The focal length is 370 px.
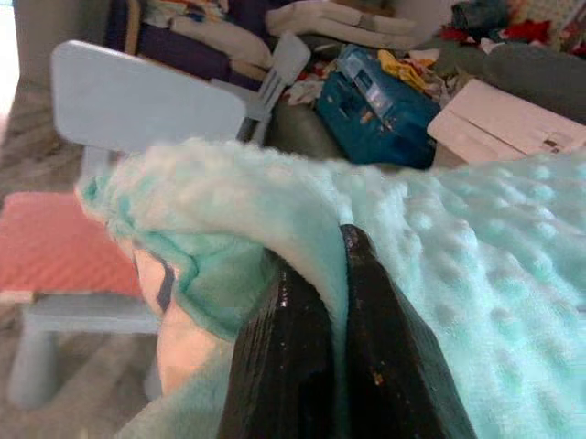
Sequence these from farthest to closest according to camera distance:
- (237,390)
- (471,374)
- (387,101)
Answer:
(387,101)
(471,374)
(237,390)

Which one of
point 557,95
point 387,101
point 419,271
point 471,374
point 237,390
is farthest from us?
point 387,101

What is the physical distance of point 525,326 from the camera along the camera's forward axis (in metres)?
0.099

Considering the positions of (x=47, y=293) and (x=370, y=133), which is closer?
(x=47, y=293)

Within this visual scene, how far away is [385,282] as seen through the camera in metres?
0.069

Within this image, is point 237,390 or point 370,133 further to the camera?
point 370,133

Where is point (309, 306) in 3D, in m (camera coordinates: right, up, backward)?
(0.002, -0.016, -0.065)

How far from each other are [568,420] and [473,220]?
7.2 cm

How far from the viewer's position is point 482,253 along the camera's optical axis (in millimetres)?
122

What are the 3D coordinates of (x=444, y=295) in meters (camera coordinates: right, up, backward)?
(0.041, -0.022, -0.104)

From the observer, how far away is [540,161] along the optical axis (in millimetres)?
192

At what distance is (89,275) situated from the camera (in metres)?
0.665

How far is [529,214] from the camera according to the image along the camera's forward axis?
14.2cm

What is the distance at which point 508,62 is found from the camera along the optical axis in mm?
961

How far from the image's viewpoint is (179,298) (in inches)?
4.17

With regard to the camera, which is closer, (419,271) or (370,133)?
(419,271)

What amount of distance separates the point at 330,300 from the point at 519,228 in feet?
0.334

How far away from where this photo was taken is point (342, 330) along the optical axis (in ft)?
0.216

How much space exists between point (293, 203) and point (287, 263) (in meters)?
0.017

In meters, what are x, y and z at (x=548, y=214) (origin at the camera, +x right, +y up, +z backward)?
(0.096, 0.002, -0.142)

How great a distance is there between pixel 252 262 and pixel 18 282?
2.297ft

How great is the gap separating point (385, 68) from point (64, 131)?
3.487 ft

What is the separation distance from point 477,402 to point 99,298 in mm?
750
